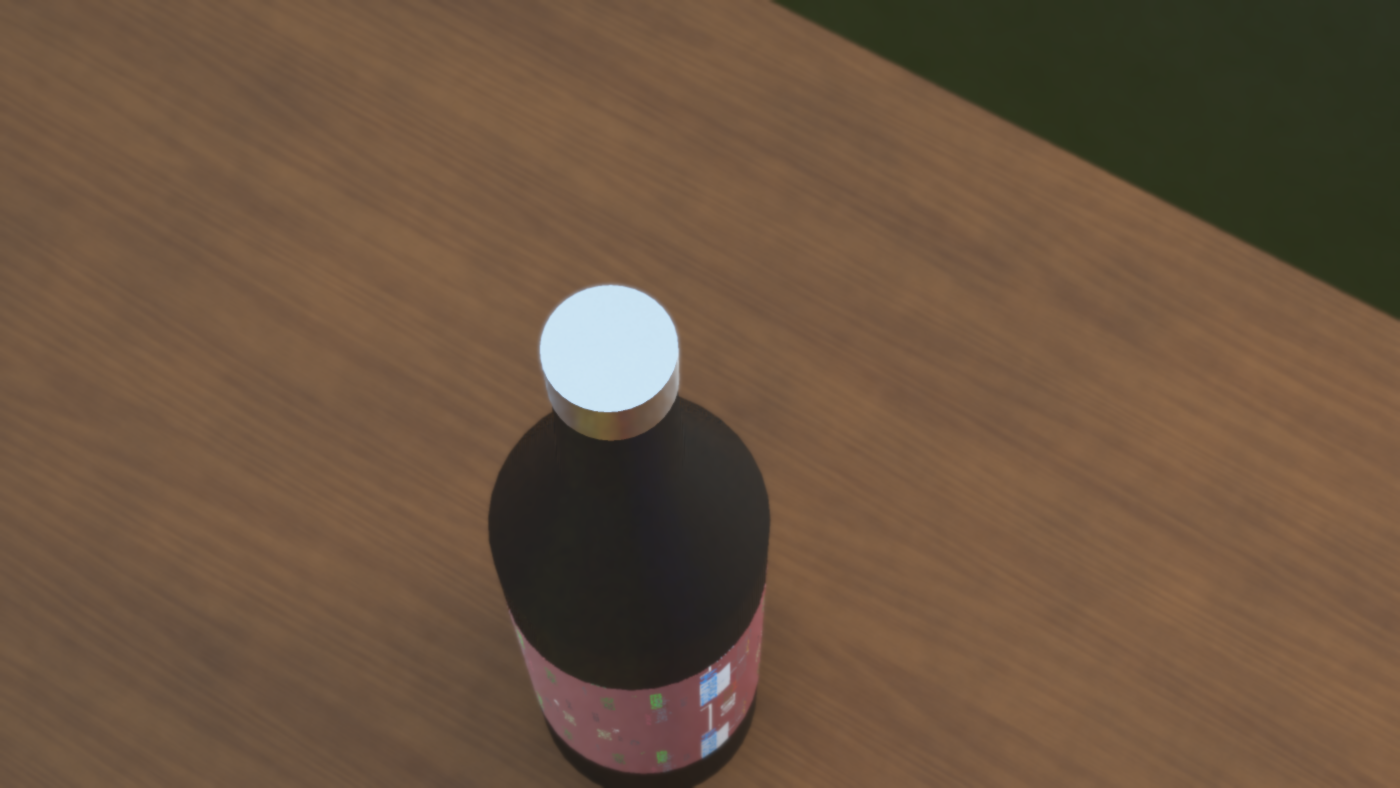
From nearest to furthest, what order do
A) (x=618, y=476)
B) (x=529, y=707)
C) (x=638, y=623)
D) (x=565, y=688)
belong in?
(x=618, y=476) < (x=638, y=623) < (x=565, y=688) < (x=529, y=707)

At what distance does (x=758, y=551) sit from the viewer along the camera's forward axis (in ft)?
1.79

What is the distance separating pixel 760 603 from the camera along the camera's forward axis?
1.910 ft

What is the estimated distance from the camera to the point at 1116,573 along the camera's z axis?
74.0 centimetres

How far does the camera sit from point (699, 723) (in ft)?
2.06

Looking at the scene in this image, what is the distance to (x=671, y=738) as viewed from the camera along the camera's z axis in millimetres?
632

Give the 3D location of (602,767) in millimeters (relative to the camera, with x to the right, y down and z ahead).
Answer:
(-32, 123, 678)

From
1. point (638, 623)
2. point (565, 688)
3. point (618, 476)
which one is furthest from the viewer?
point (565, 688)

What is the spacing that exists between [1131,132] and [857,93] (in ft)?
1.44

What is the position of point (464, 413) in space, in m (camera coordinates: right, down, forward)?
(-0.087, 0.007, 0.765)

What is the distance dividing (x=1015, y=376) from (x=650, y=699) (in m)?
0.25

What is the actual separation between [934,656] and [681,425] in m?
0.27

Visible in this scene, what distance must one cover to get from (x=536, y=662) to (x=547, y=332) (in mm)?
172

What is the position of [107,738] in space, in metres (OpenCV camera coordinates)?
(-0.207, 0.120, 0.719)

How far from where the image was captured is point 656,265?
78.8 centimetres

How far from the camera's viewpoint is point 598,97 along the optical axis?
0.82m

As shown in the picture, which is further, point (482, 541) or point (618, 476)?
point (482, 541)

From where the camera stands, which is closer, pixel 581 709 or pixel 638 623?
pixel 638 623

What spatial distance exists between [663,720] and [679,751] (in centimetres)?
4.7

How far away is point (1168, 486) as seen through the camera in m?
0.75

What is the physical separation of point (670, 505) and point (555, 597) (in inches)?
1.84

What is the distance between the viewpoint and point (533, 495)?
52.0 centimetres
